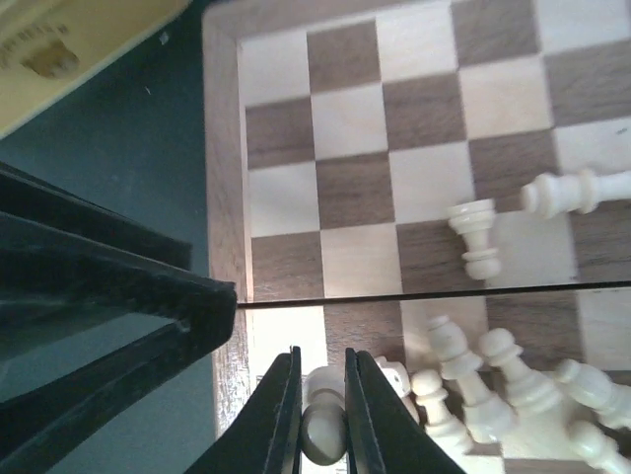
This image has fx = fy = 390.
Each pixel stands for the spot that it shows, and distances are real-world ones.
- dist pixel (x=384, y=280) to pixel (x=153, y=300): 9.4 cm
- pixel (x=464, y=20) distance from viewpoint: 15.5 cm
- pixel (x=267, y=434) camera distance: 5.7 cm
- nearer to lens (pixel (x=253, y=277) / pixel (x=153, y=300)): pixel (x=153, y=300)
